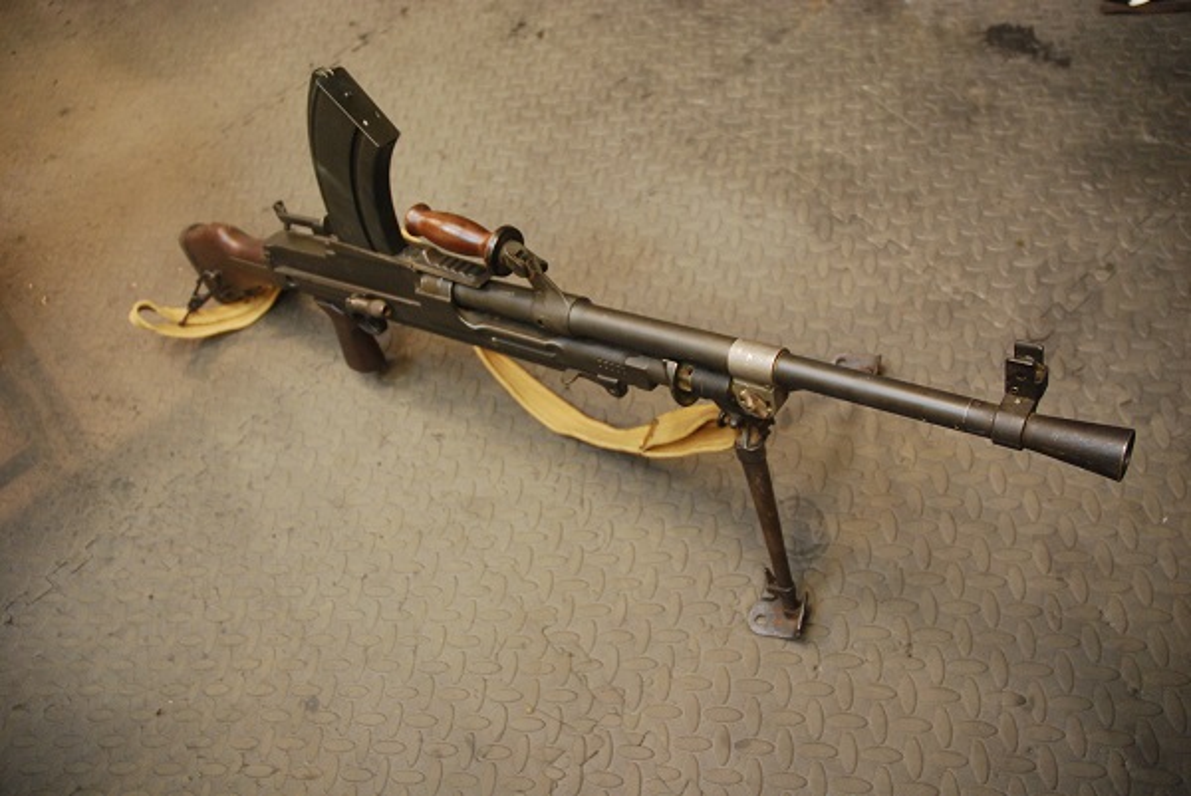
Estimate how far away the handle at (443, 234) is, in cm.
84.5
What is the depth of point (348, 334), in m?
1.067
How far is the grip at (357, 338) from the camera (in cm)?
108.4
